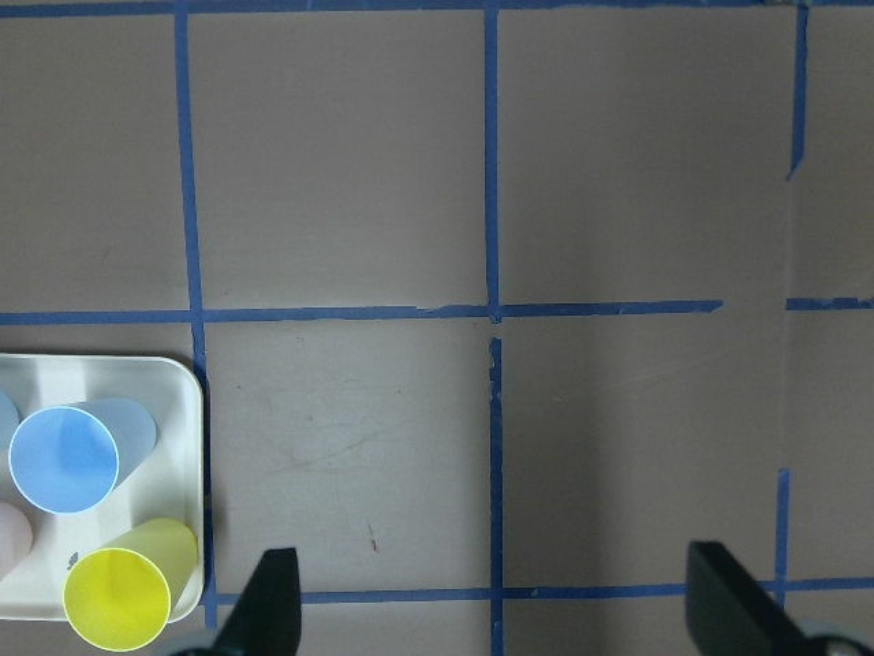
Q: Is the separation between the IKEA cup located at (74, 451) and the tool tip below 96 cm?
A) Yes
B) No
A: A
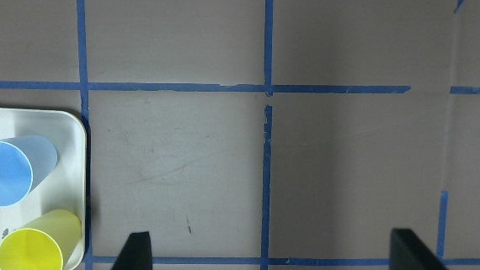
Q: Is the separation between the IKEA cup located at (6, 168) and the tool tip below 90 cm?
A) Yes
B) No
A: A
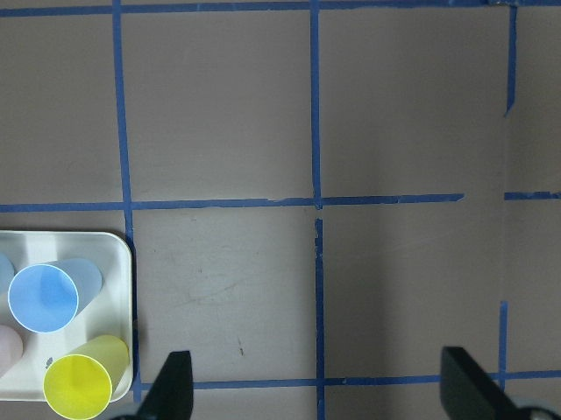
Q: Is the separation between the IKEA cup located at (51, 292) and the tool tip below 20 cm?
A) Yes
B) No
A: B
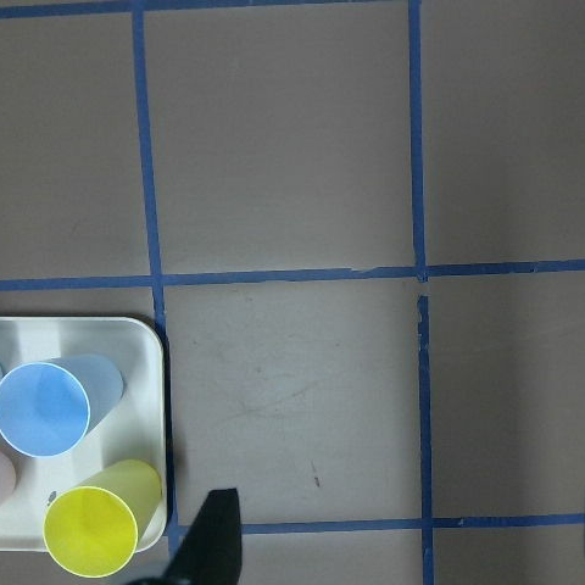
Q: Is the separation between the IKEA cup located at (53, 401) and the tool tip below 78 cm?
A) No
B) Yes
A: B
